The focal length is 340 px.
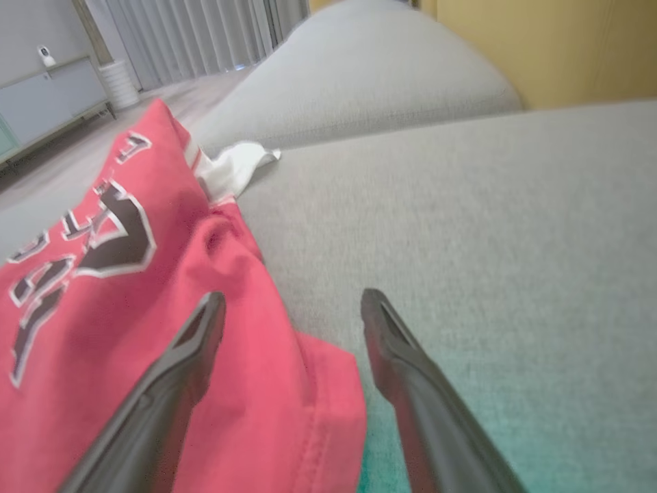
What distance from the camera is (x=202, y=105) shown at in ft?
7.996

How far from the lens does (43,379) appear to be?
0.325 ft

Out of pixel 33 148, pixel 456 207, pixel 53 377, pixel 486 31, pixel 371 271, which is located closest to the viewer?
pixel 53 377

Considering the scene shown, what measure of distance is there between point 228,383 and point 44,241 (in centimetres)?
16.1

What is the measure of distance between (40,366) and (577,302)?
0.204 meters

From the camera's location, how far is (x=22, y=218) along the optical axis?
354 millimetres

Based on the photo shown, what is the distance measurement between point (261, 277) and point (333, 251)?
0.050 meters

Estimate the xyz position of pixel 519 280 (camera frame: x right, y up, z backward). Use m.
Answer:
(0.082, -0.015, -0.156)

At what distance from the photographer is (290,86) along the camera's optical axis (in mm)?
622

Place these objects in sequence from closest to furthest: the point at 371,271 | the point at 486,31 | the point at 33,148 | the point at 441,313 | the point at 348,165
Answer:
the point at 441,313 → the point at 371,271 → the point at 348,165 → the point at 486,31 → the point at 33,148

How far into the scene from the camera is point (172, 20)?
3.247 m

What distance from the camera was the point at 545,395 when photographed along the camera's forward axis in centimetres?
11.7

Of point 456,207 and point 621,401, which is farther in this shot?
point 456,207

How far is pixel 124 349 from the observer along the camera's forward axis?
0.401ft

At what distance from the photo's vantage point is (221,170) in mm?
272

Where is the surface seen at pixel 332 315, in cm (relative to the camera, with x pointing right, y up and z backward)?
(0.2, -3.2, -15.6)

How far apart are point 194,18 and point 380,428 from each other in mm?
4057

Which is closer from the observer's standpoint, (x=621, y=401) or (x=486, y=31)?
(x=621, y=401)

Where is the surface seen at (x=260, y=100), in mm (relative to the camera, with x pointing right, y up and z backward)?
(-122, 258, -610)

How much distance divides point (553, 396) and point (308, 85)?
23.61 inches

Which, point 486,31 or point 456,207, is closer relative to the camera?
point 456,207

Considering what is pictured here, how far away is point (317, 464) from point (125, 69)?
3736 mm

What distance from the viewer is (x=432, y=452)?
64 millimetres
